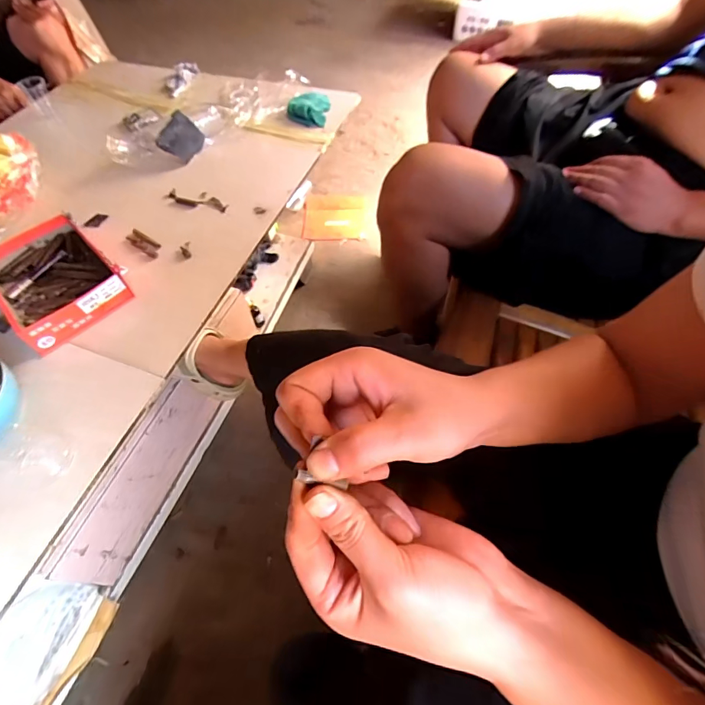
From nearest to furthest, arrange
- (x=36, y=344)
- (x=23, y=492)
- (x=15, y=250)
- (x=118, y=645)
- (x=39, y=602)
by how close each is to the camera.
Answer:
(x=23, y=492), (x=36, y=344), (x=15, y=250), (x=39, y=602), (x=118, y=645)

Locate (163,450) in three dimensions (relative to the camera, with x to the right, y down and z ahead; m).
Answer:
(-0.359, 0.181, 0.774)

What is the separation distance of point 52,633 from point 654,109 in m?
1.259

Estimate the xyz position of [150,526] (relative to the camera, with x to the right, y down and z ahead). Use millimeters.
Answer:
(-377, 320, 775)

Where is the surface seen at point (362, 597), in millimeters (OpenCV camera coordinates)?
(4, 119, 212)

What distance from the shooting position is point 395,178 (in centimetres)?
59.8

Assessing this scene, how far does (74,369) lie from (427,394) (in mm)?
531

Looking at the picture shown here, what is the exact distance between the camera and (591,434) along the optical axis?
34.6 cm

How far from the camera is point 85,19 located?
1.431 metres

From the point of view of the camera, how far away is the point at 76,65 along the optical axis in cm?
117.5

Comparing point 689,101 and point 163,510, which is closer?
point 689,101

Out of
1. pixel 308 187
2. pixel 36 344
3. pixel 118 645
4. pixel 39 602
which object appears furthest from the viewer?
pixel 308 187

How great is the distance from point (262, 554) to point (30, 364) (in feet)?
1.778

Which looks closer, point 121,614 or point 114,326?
point 114,326

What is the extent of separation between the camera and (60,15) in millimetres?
1273

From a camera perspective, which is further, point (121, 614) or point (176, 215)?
point (121, 614)

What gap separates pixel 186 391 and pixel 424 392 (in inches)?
24.87

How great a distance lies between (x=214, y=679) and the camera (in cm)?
72.2

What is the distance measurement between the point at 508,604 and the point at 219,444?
0.780 metres

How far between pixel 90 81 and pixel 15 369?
840mm

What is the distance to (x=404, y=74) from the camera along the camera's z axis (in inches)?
66.42

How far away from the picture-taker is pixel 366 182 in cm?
137.8

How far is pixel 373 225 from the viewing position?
1251 mm
